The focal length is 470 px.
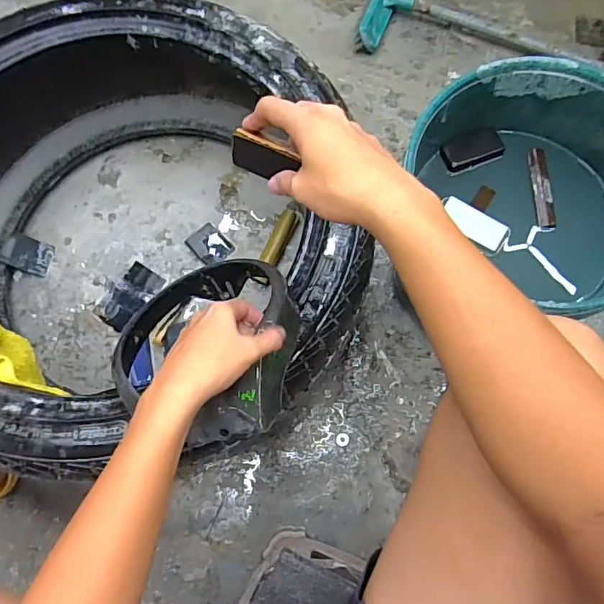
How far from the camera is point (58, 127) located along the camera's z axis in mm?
901

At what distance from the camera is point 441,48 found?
3.178 ft

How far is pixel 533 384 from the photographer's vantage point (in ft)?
0.810

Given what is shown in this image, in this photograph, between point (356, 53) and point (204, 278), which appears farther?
point (356, 53)

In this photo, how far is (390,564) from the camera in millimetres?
384

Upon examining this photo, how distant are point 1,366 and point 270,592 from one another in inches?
15.35

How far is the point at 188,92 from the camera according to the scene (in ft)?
2.946

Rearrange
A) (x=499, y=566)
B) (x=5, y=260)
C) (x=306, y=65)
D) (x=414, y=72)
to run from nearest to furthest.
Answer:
1. (x=499, y=566)
2. (x=306, y=65)
3. (x=5, y=260)
4. (x=414, y=72)

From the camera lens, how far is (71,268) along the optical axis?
86.3 centimetres

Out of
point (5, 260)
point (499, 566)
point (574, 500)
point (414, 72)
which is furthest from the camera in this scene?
point (414, 72)

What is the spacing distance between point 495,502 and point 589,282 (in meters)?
0.426

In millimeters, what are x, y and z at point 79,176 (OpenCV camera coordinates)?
(-403, -227, 901)

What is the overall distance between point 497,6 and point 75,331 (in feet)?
3.480

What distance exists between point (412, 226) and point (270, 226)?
0.594 meters

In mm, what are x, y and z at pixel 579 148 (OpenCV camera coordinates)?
(381, -210, 631)

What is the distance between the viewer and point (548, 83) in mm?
571

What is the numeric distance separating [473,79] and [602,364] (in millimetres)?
392

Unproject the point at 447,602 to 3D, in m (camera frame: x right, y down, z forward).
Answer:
(0.103, 0.211, 0.319)

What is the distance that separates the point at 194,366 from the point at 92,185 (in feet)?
2.161

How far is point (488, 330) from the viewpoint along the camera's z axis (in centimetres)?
26.5

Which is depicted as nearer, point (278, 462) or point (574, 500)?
point (574, 500)

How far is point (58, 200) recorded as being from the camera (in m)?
0.891

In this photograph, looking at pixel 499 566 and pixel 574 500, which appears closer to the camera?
pixel 574 500
